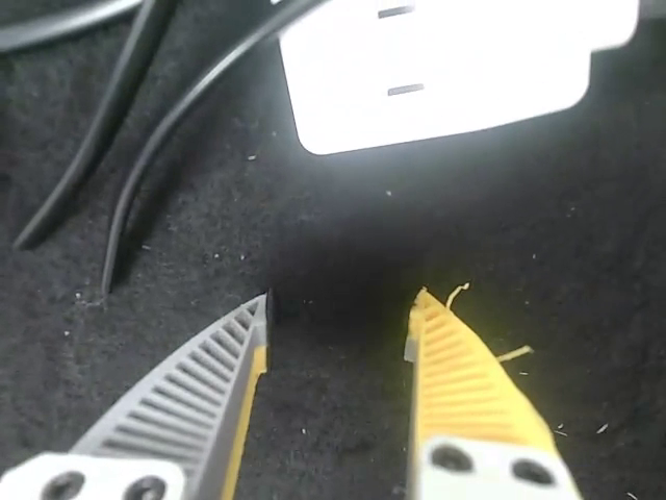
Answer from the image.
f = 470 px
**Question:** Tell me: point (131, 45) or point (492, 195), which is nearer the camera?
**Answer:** Point (131, 45)

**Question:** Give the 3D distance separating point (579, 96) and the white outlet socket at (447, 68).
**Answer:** 0.022 m

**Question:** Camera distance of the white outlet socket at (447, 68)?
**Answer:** 0.078 m

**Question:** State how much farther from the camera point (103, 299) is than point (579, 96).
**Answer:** 0.042 m

